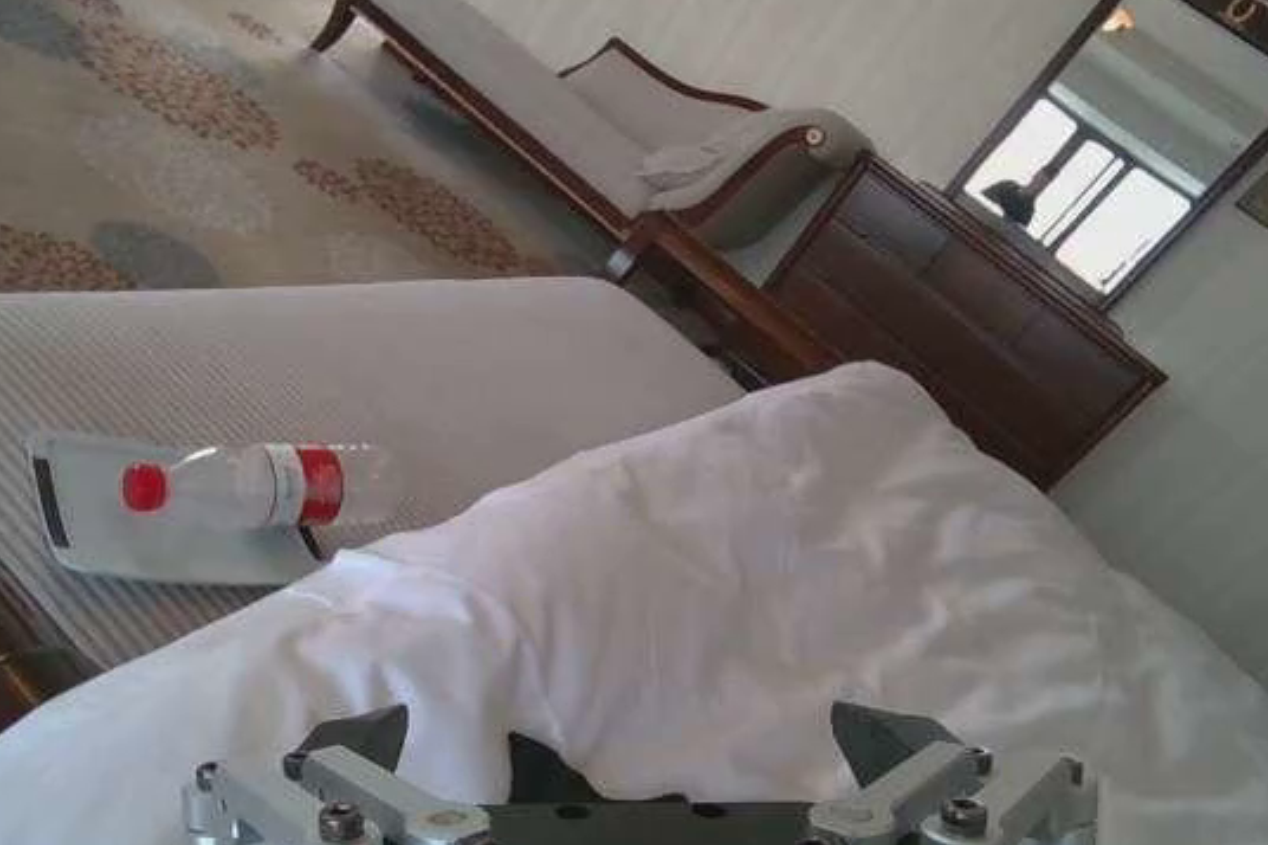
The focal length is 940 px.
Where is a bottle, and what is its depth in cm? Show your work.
Position in the image: (275, 484)
Opposite edges: (121, 492), (400, 480)
Span in the image = √((400 − 121)² + (492 − 480)²) = 279 px
Actual span ≈ 21.6 cm
Distance from the camera = focal length × actual span ÷ span in the image = 940 × 21.6 ÷ 279 = 72.8 cm
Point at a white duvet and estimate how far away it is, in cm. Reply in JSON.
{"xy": [665, 604], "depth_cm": 56.9}
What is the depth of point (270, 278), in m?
1.980
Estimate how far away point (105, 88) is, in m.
2.211
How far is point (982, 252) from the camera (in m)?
2.878
